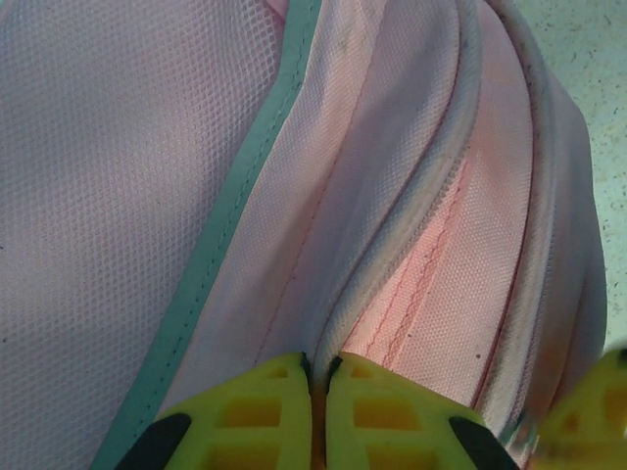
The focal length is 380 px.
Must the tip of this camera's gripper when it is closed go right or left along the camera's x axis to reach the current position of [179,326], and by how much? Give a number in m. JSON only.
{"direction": "left", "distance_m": 0.038}

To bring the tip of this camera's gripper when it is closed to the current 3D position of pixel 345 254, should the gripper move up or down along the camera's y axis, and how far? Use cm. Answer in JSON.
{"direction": "up", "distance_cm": 3.0}

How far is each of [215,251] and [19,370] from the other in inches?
2.30

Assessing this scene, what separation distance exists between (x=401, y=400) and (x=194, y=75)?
3.80 inches

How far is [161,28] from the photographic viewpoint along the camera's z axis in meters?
0.104

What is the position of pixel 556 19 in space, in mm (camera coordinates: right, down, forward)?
(168, -149, 261)

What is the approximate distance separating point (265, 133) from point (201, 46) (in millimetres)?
31

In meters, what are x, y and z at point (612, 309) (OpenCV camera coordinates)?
(0.184, 0.046, 0.232)

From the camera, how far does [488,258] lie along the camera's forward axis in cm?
10.6

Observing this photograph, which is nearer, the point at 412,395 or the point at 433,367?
the point at 412,395

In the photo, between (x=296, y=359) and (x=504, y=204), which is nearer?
(x=296, y=359)

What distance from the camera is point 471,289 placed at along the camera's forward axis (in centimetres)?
10.5

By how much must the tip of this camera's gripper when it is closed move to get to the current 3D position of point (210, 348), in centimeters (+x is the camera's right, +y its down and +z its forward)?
(-2.9, -0.4, 0.9)

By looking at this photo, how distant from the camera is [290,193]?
0.103 meters

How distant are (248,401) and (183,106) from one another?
0.079 m

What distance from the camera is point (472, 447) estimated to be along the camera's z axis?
5.5cm

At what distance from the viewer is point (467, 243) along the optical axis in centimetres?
10.4

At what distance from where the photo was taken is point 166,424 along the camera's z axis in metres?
0.061

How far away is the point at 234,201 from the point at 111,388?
6.0 centimetres

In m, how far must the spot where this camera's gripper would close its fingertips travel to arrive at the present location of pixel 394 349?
0.021

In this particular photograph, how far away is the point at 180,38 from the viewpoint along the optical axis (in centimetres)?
10.5

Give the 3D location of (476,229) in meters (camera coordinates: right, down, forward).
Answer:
(0.045, -0.001, 0.105)

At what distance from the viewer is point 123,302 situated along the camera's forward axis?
0.103 m

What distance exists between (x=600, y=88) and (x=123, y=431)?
0.329 meters
